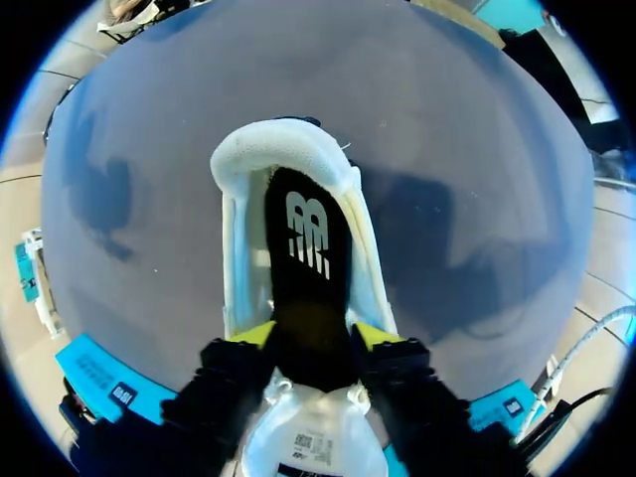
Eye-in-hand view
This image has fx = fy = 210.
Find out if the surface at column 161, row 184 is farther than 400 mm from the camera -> No.
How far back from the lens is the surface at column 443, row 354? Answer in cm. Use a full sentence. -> The camera is separated from the surface at column 443, row 354 by 20.8 cm.
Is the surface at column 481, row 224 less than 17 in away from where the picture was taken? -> Yes.
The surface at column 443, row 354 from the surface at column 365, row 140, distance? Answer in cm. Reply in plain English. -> Straight-line distance, the surface at column 443, row 354 to the surface at column 365, row 140: 26.7 cm.
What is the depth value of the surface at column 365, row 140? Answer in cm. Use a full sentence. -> From the viewpoint of this photo, the surface at column 365, row 140 is 16.2 cm away.
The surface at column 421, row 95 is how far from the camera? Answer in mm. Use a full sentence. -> From where the picture was taken, the surface at column 421, row 95 is about 149 mm away.
